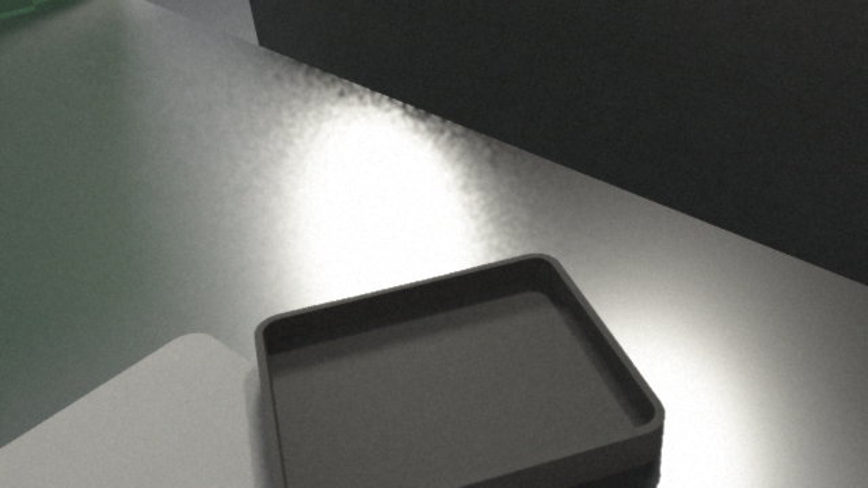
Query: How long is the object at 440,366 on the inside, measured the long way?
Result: 138 mm.
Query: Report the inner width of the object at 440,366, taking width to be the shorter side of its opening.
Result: 115 mm.
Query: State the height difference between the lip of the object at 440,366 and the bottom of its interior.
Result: 13 mm.
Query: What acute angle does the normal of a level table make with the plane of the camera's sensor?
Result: 34 degrees.
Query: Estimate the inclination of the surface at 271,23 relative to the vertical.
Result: 0 degrees.
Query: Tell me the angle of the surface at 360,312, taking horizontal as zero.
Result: 90 degrees.
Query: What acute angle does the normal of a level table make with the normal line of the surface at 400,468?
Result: 0 degrees.
